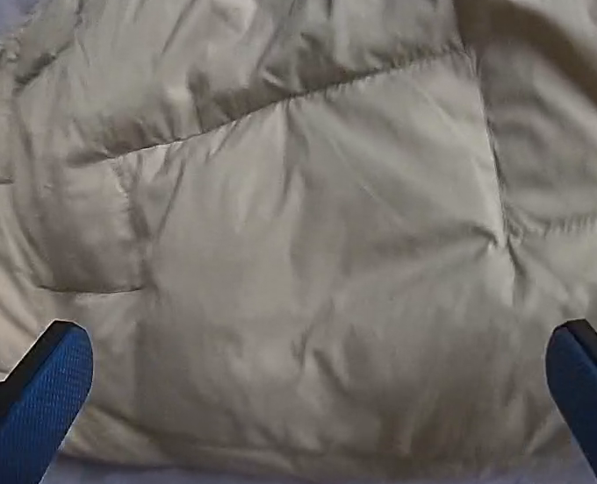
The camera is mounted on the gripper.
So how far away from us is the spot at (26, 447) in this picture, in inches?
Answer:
Roughly 3.2 inches from the viewpoint.
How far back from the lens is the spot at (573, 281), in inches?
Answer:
Roughly 5.1 inches from the viewpoint.
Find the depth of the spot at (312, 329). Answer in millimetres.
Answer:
About 170 millimetres.
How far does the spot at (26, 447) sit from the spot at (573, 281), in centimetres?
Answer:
13.2 centimetres
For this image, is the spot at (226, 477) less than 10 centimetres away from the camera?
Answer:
No
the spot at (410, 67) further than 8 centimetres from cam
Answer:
Yes
